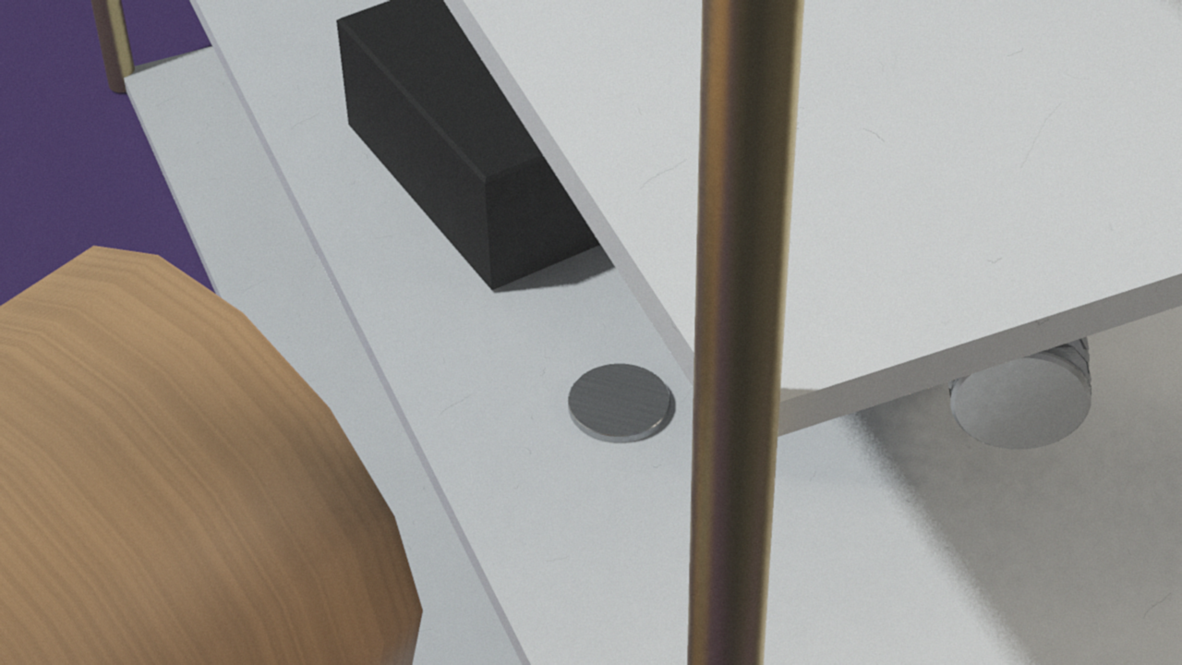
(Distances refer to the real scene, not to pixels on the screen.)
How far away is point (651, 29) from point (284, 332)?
36.1 cm

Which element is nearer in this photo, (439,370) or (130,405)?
(130,405)

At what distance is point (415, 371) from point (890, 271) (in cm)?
19.3

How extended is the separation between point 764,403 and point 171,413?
0.212 ft

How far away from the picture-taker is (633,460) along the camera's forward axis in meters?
0.43

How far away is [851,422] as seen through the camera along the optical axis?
0.43 meters

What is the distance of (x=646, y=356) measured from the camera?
0.45 meters

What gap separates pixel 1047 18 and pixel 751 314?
0.306 feet

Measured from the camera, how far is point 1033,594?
0.40 meters

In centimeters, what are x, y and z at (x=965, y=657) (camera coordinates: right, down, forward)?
(6.6, 5.7, 39.0)

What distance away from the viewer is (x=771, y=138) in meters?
0.21

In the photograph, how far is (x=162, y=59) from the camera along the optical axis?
29.24 inches

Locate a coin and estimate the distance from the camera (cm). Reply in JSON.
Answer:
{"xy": [619, 403], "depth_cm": 43.4}

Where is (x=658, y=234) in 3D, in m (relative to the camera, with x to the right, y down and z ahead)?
(0.008, -0.012, 0.271)

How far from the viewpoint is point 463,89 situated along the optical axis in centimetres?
46.1

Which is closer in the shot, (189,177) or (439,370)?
(439,370)

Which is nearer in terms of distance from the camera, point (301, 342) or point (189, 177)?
point (301, 342)

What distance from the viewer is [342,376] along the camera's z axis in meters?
0.63
